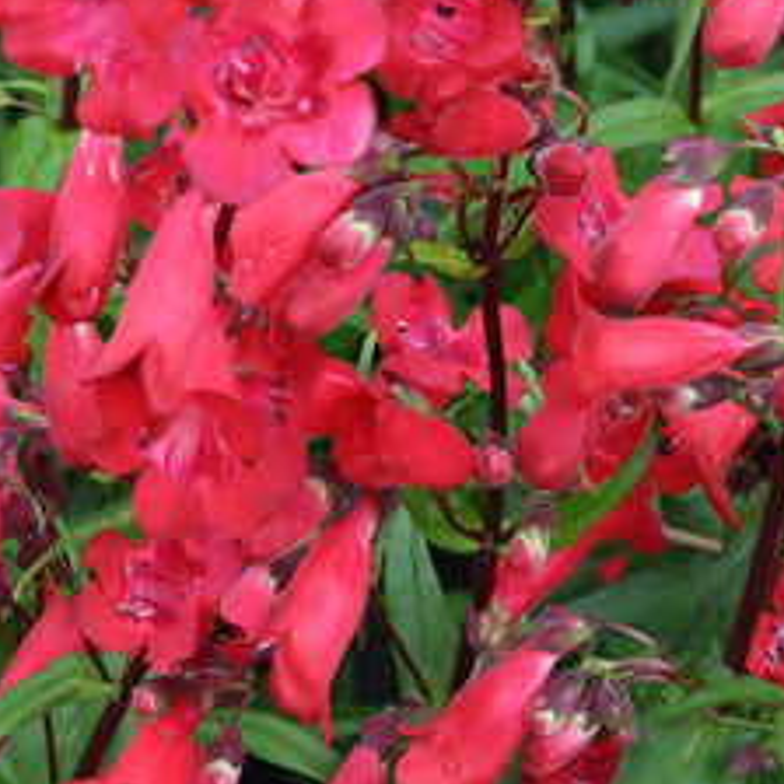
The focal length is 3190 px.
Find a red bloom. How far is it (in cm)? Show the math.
Position in the image: (320, 614)
Edge pixels: (292, 715), (358, 502)
Apparent size = √((358 − 292)² + (715 − 502)²) = 223 px
Real size ≈ 3.9 cm
Distance from the camera = focal length × real size / apparent size = 3190 × 3.9 / 223 = 55.8 cm
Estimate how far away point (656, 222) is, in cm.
54.3
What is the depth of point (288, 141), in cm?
51.6
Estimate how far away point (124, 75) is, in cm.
50.2
